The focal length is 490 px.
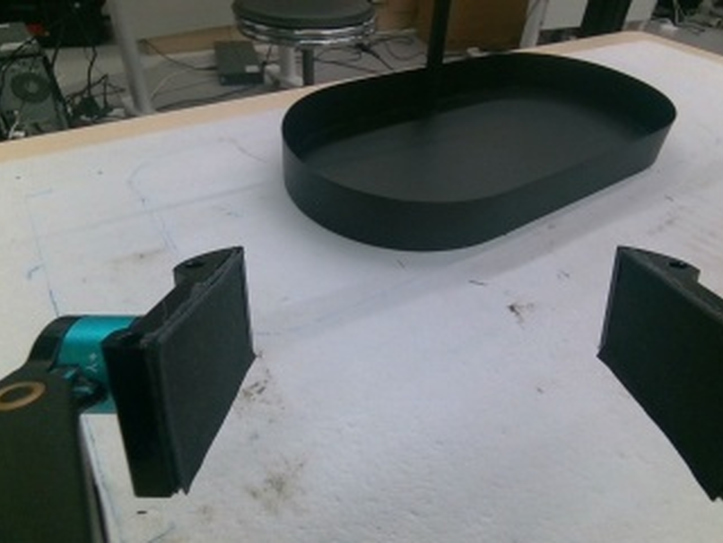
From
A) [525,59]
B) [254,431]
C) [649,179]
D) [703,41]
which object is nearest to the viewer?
[254,431]

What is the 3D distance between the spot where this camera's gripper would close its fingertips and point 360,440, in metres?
0.079

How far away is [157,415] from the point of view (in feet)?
0.236

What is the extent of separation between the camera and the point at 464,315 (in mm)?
217

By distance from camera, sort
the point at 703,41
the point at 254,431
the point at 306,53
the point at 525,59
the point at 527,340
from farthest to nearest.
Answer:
the point at 703,41 → the point at 306,53 → the point at 525,59 → the point at 527,340 → the point at 254,431

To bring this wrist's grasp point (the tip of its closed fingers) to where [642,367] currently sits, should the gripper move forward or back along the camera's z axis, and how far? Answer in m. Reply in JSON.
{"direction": "back", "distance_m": 0.023}

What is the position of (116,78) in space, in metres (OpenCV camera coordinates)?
(-0.906, -0.716, 1.851)

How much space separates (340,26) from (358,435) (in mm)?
1011

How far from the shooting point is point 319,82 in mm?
2038

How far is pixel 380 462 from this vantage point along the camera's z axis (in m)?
0.165

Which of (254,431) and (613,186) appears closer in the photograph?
(254,431)

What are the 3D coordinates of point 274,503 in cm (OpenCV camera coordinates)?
(-2.7, 7.2, 15.4)

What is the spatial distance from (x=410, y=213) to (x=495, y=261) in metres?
0.052

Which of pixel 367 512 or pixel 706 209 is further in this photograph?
pixel 706 209

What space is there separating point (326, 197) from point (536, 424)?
14.4 centimetres

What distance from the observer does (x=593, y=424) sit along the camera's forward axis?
0.583ft

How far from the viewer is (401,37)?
2.580 metres

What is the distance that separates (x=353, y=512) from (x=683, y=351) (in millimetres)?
111

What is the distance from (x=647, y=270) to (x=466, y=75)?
340 mm

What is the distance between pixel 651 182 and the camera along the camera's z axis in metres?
0.314

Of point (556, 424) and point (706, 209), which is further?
point (706, 209)

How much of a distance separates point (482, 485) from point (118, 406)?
12.6cm

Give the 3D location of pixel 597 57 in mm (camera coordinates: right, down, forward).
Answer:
(253, -229, 512)

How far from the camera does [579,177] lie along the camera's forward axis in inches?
10.89

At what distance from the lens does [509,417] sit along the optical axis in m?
0.179

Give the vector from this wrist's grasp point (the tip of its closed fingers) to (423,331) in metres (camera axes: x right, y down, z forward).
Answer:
(0.012, 0.018, 0.097)

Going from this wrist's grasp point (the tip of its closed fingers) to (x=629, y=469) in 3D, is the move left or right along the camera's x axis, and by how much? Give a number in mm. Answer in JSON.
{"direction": "right", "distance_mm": 78}
